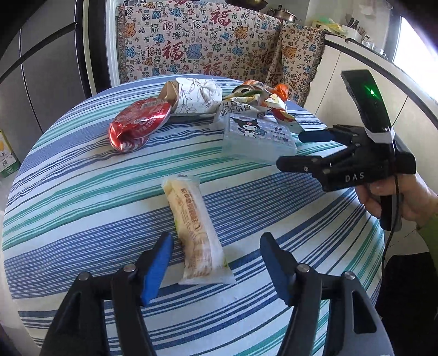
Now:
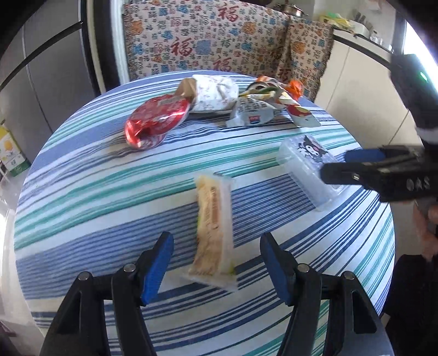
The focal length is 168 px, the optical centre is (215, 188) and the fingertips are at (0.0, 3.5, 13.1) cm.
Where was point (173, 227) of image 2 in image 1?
[151, 229]
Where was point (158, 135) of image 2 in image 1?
[140, 138]
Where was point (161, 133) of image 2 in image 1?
[142, 135]
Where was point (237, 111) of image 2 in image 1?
[220, 115]
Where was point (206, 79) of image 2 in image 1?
[188, 82]
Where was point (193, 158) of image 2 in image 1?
[175, 161]
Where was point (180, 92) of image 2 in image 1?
[163, 95]
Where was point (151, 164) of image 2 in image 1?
[133, 166]
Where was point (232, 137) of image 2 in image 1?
[215, 140]
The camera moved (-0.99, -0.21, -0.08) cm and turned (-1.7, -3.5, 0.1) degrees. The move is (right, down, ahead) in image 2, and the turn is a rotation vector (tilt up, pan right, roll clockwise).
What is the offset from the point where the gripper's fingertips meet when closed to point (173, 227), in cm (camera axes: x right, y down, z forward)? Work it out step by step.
In image 1: (151, 229)
Lens distortion: too large to triangulate
Depth ≈ 13.4 cm
Right of the camera ≈ -3.5 cm
Down from the camera ≈ 3.2 cm
From the fingertips = (right, down, depth) - fingertips = (-3.5, 3.2, 13.4) - (0.0, 3.5, 13.1) = (-3.5, -0.3, 0.3) cm
If I closed now, would that point be between the fingertips? maybe
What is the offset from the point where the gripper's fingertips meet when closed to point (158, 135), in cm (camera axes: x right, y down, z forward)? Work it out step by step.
In image 1: (140, 138)
Lens distortion: too large to triangulate
Depth ≈ 16.4 cm
Right of the camera ≈ -6.0 cm
Down from the camera ≈ -5.6 cm
From the fingertips = (right, down, depth) - fingertips = (-6.0, -5.6, 16.4) - (0.0, 3.5, 13.1) = (-6.0, -9.1, 3.3) cm
If I closed now, would that point be between the fingertips? no
